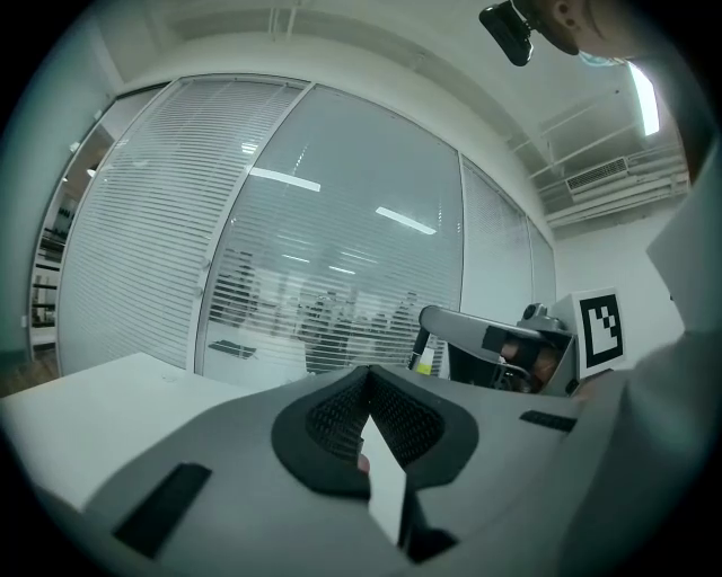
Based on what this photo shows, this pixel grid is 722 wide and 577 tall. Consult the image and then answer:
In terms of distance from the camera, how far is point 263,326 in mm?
507

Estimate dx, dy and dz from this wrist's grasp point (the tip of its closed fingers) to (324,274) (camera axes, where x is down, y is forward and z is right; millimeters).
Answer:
(-95, 480, -142)

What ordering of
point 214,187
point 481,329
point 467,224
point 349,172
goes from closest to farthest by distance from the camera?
point 481,329 < point 214,187 < point 349,172 < point 467,224

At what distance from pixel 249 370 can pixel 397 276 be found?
25.49 inches

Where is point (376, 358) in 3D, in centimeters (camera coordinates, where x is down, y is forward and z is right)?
(28.3, 62.7, 5.3)

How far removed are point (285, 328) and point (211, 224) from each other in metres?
0.45

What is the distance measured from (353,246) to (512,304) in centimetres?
124.2

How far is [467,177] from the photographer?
0.96 m

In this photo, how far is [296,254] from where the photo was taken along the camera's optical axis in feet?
1.85

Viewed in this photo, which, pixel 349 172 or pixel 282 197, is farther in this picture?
pixel 349 172

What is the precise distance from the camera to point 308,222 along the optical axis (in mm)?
584

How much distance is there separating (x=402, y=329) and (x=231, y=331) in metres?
0.62

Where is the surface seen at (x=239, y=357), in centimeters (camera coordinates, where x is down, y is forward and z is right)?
(23.9, 46.8, -40.7)

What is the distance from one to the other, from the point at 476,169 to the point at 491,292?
37.79 inches

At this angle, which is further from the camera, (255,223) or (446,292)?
(446,292)

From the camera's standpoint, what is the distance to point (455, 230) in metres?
0.83

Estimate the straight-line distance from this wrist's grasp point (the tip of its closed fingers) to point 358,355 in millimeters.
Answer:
536

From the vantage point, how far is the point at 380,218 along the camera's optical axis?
0.69 metres

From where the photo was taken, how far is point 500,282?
37.96 inches

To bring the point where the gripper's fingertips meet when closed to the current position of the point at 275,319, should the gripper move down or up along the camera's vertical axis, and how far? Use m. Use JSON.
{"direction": "down", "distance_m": 0.058}

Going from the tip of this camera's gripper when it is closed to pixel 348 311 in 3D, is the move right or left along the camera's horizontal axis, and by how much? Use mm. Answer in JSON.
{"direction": "left", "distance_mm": 60}

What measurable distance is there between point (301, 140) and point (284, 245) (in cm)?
50.5

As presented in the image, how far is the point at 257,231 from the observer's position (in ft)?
1.71

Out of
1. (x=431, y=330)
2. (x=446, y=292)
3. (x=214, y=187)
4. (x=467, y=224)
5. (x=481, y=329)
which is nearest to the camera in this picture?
(x=481, y=329)

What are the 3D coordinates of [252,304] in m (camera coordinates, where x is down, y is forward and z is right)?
(0.062, 0.501, -0.362)

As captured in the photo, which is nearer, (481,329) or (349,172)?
(481,329)

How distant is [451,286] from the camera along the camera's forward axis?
30.83 inches
